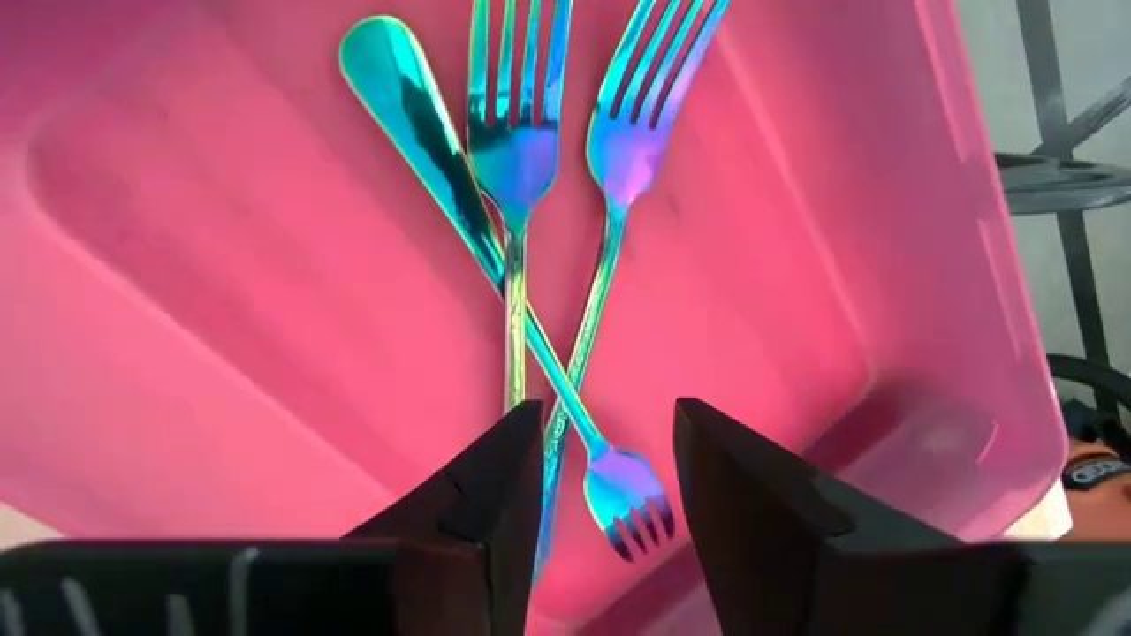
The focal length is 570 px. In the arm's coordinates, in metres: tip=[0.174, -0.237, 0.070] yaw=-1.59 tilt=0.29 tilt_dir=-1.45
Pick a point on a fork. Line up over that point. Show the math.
Fork: pixel (630, 124)
Going straight down, the gripper lands at: (533, 315)
Gap right in the picture ≈ 0.029 m
Gap up in the picture ≈ 0.055 m
Picture right, in the arm's axes = (cos(yaw), sin(yaw)) = (cos(-1.59), sin(-1.59)) = (-0.019, -1.000)
Picture up, in the arm's axes = (-sin(yaw), cos(yaw)) = (1.000, -0.019)
Move = gap right × picture right + gap up × picture up = 0.029 × (-0.019, -1.000) + 0.055 × (1.000, -0.019) = (0.054, -0.030) m
Goal = tip + move = (0.174, -0.237) + (0.054, -0.030) = (0.228, -0.267) m
Distance to move = √(0.054² + (-0.030)²) = 0.062 m
Already lined up (within 0.02 m)? 0.062 ≥ 0.02, so no
